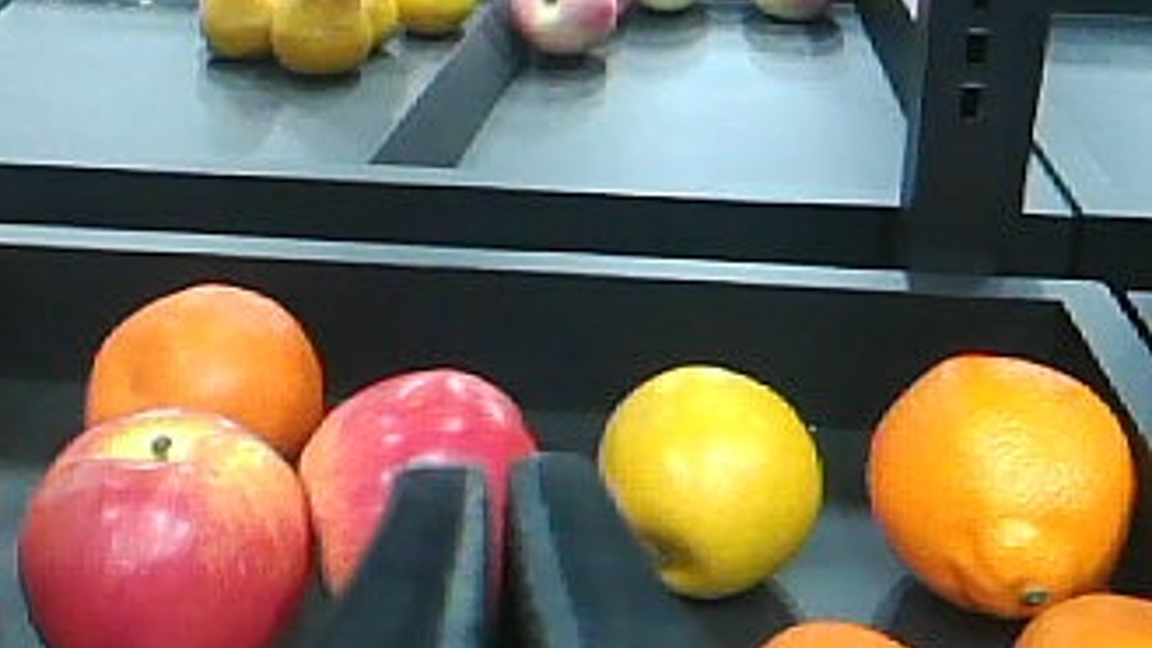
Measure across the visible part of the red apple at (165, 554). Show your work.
Actual size: about 9.3 cm
Edge pixels: (25, 597), (307, 512)
Size in the image = sqrt((307 - 25)^2 + (597 - 512)^2) = 295 px
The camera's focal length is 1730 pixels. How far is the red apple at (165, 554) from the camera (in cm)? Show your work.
Distance from the camera = focal length * actual size / size in the image = 1730 * 9.3 / 295 = 54.5 cm
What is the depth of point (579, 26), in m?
1.329
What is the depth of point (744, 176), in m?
1.108
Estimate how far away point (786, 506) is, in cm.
62.6
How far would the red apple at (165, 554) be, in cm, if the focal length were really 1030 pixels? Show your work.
Distance from the camera = focal length * actual size / size in the image = 1030 * 9.3 / 295 = 32.5 cm
